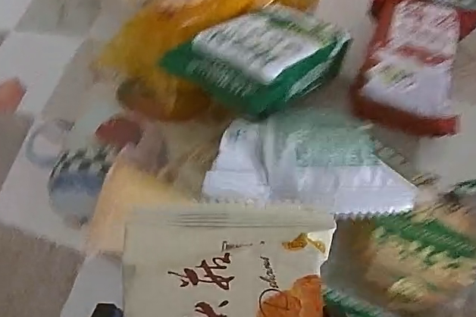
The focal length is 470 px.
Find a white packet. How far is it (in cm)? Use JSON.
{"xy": [317, 158], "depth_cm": 16.9}
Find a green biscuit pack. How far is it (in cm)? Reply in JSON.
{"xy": [258, 62], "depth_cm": 17.8}
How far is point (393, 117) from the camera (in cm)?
19.6
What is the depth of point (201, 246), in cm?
11.6
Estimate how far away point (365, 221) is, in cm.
16.6
